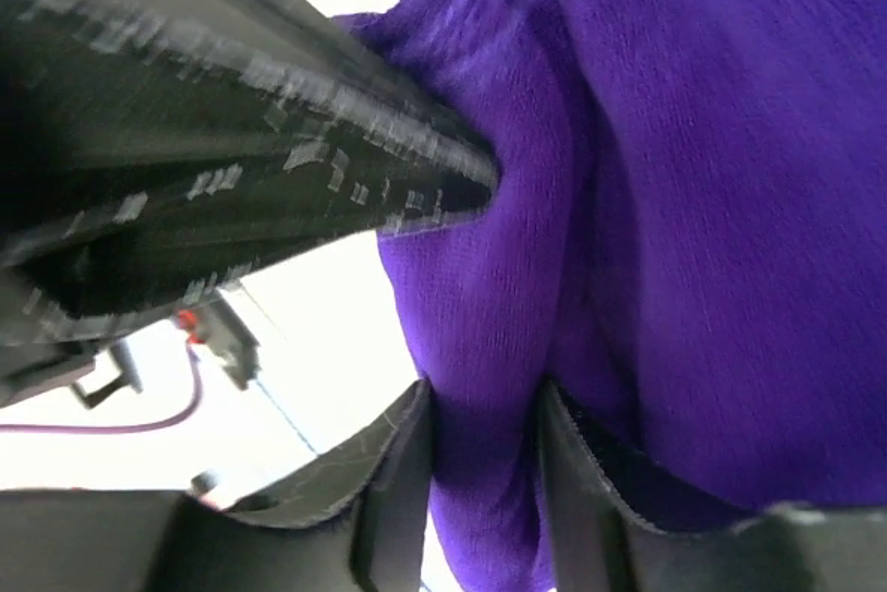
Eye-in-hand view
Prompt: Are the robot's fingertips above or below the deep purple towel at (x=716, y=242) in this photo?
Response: below

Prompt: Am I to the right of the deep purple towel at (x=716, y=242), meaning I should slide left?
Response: no

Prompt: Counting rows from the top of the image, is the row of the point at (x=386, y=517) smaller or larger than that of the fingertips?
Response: larger

